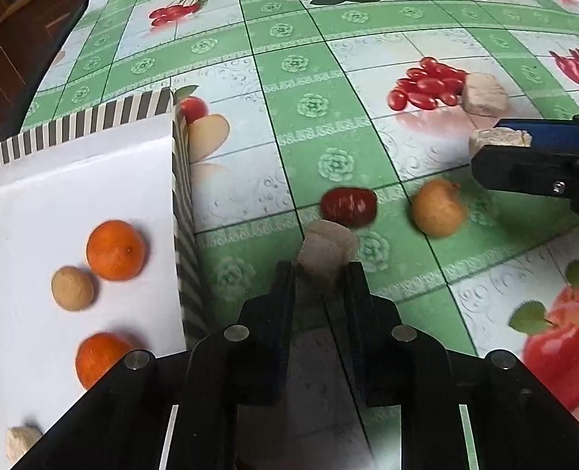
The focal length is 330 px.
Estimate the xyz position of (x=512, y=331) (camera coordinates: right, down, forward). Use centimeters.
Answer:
(10.6, 5.1, 12.8)

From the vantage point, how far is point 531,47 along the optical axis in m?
0.216

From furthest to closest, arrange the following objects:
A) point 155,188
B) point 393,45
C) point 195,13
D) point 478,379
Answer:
1. point 195,13
2. point 393,45
3. point 155,188
4. point 478,379

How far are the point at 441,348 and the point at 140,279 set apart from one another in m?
0.142

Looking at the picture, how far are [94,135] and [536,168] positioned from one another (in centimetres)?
23.7

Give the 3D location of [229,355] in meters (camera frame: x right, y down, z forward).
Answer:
(-0.015, 0.030, 0.078)

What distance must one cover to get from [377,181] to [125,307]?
0.489 feet

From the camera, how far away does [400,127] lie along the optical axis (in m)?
0.185

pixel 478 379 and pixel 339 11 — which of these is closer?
pixel 478 379

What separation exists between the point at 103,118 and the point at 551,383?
0.962 ft

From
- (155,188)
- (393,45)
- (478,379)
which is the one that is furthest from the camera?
(393,45)

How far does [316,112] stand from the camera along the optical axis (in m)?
0.196

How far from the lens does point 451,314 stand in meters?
0.137

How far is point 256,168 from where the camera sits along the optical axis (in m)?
0.183

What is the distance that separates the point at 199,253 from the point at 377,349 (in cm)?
11.2

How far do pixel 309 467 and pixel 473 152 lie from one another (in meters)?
0.156

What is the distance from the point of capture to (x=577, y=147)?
103mm

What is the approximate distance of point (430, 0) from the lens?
0.837 feet

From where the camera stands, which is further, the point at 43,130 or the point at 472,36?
the point at 472,36

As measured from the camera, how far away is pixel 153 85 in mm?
228

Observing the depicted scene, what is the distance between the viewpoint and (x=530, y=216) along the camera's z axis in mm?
151

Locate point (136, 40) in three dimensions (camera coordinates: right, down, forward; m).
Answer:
(-0.164, -0.194, 0.268)

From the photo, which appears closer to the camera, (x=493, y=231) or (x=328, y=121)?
(x=493, y=231)
